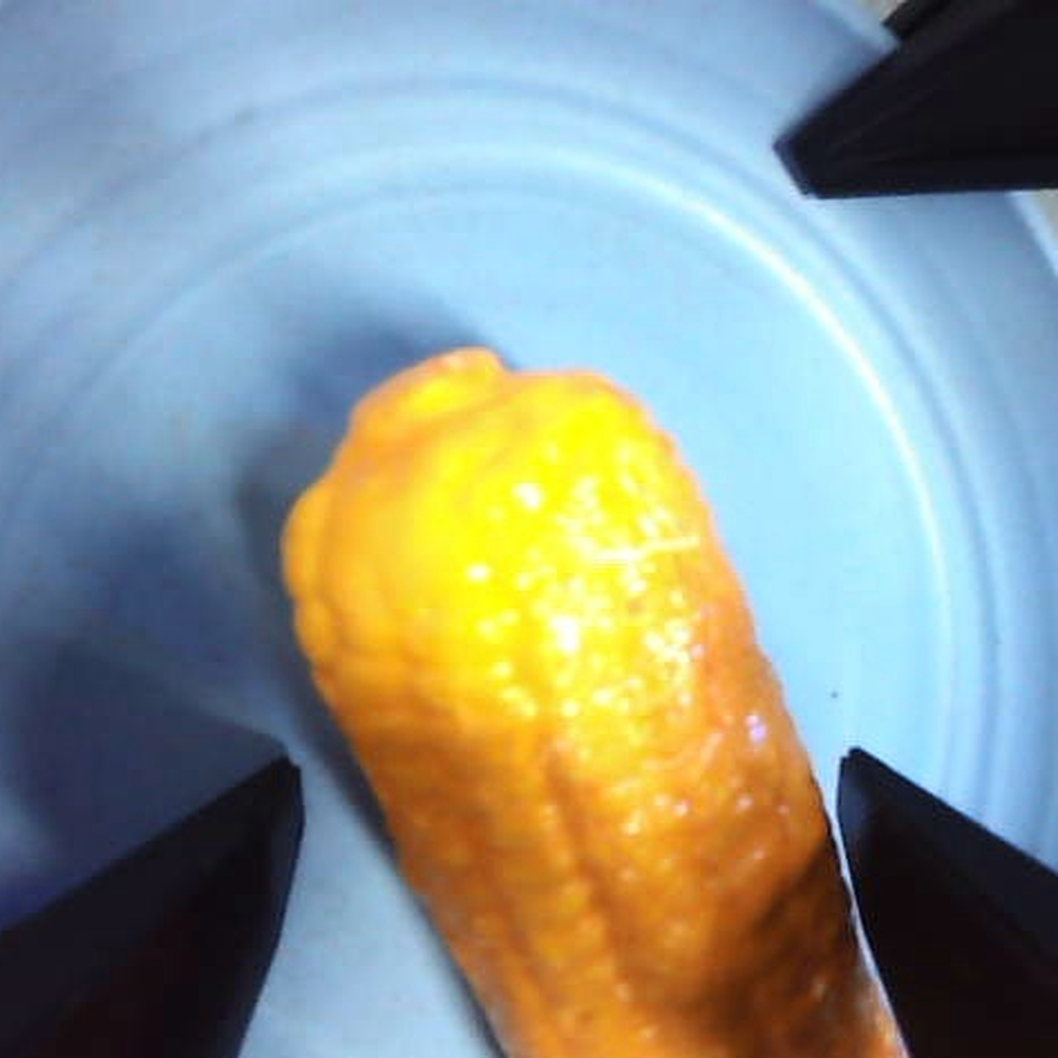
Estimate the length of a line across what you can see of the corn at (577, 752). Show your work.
Actual size ≈ 4.5 cm
Edge pixels: (390, 829), (773, 672)
Apparent size = sqrt((773 - 390)^2 + (829 - 672)^2) = 414 px
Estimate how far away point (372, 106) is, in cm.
13.2
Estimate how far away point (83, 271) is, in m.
0.119
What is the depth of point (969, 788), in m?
0.188
